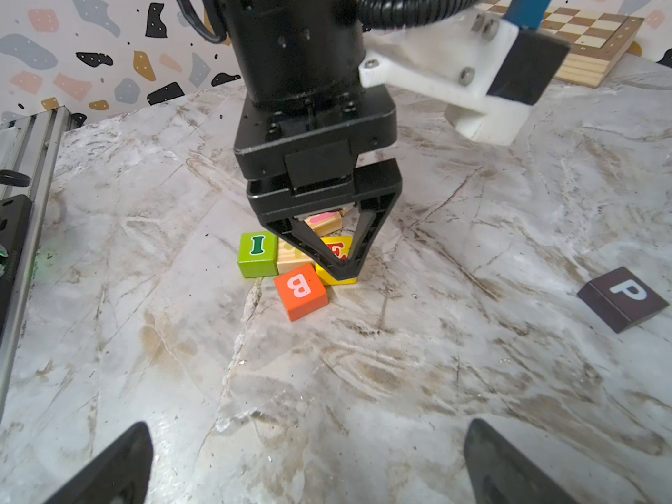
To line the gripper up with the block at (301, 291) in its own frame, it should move 0.7cm to the left and 3.2cm down.
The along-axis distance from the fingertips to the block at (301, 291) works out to 12.5cm.
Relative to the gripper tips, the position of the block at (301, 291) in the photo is higher.
